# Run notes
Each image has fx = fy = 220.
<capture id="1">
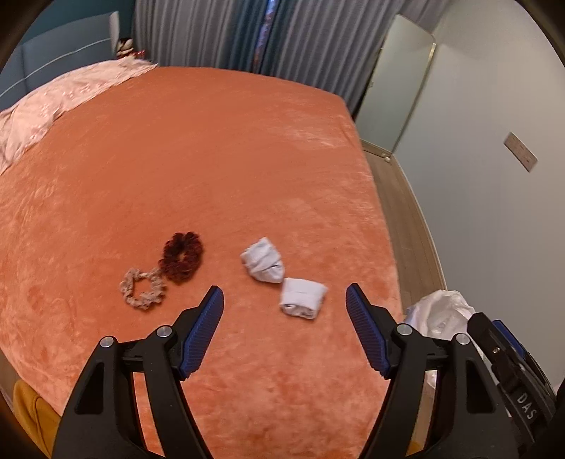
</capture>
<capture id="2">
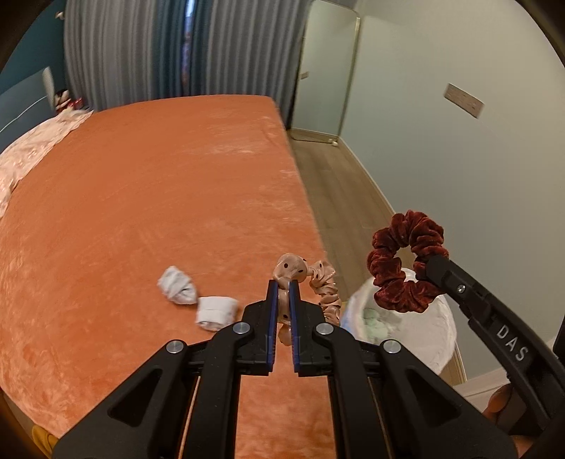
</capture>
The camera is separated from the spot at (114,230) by 16.3 in.
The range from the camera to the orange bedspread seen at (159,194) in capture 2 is 20.4 in.
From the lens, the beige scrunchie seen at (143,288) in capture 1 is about 11.1 in away.
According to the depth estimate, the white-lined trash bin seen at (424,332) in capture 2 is 15.9 in from the camera.
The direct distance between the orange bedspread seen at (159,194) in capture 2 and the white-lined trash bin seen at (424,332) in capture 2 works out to 30.3 in.
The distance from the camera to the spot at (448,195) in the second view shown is 34.0 in.
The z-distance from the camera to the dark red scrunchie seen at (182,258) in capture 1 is 12.8 in.
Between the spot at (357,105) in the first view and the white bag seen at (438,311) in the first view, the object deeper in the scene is the spot at (357,105) in the first view.
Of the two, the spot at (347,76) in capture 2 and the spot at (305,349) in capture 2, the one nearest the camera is the spot at (305,349) in capture 2.
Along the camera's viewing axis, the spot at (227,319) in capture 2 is 12.2 in out.
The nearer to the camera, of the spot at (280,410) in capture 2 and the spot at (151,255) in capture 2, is the spot at (280,410) in capture 2.
